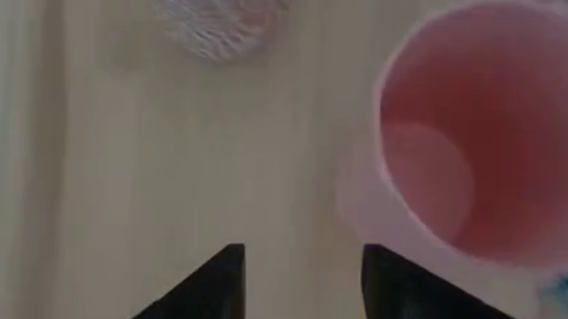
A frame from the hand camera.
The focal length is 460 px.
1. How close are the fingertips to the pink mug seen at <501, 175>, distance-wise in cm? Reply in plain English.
The straight-line distance between the gripper tips and the pink mug seen at <501, 175> is 15.0 centimetres.
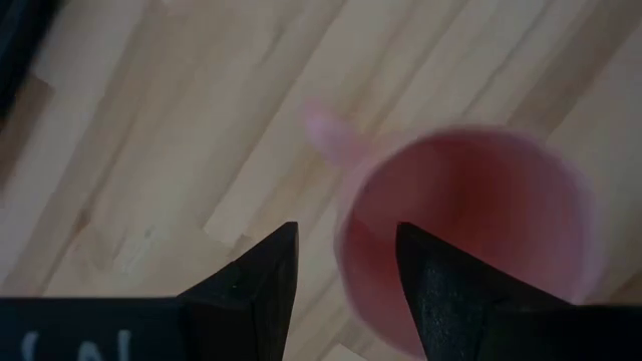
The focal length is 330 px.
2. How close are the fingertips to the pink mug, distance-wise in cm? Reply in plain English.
The straight-line distance between the gripper tips and the pink mug is 11.6 centimetres.
